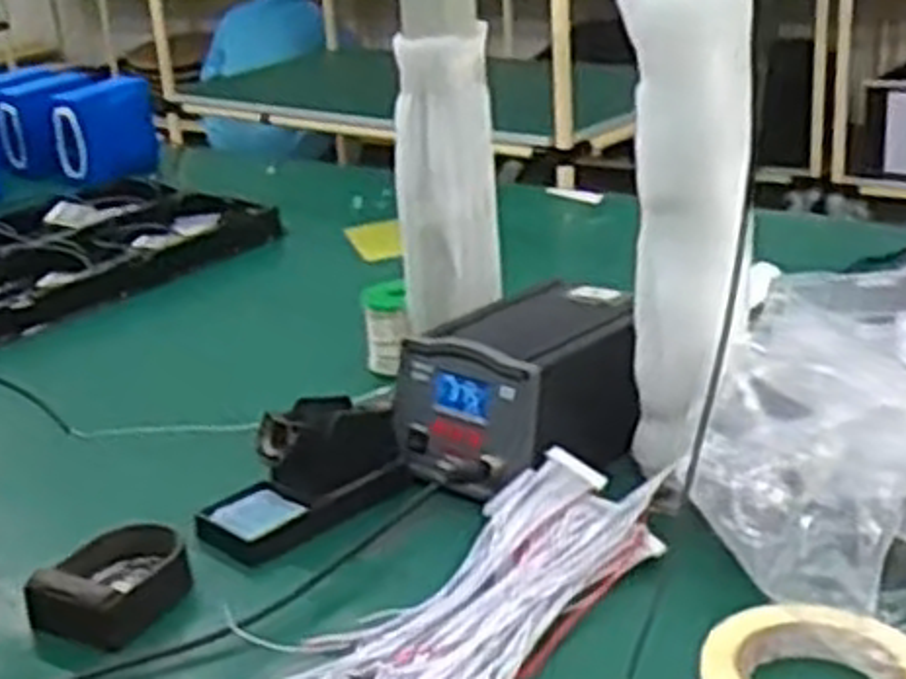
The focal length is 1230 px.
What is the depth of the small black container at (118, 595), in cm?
83.4
